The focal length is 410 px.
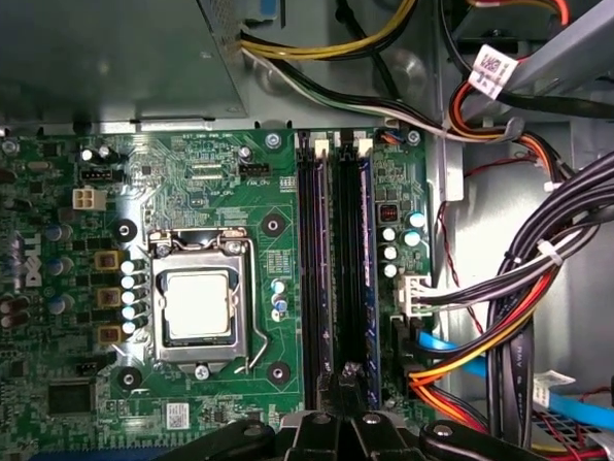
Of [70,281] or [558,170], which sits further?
[70,281]

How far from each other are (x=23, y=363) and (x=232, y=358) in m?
0.105

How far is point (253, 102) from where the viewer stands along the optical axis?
22.1cm

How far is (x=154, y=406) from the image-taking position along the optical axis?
20.6cm

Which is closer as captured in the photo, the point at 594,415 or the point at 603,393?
the point at 594,415

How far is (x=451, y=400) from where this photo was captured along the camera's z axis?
17.3cm

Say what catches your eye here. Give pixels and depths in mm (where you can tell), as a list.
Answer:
- like strip [319, 277]: 205 mm
- processor socket [199, 306]: 202 mm
- green motherboard [278, 190]: 211 mm
- bundled cables [500, 320]

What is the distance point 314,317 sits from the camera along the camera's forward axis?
0.205 metres

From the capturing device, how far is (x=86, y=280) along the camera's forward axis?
8.13 inches

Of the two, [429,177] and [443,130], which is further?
[429,177]

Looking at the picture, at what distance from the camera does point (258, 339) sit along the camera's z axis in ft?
0.681

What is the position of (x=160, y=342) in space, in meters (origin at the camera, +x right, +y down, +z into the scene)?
(-0.072, 0.055, 0.201)

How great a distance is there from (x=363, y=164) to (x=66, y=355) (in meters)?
0.177

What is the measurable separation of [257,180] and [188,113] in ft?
0.161

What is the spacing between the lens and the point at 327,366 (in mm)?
200

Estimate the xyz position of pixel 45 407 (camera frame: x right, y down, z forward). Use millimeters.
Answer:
(-131, 89, 205)

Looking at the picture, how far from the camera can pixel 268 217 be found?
0.210 m

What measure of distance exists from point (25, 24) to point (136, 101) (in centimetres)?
6.9
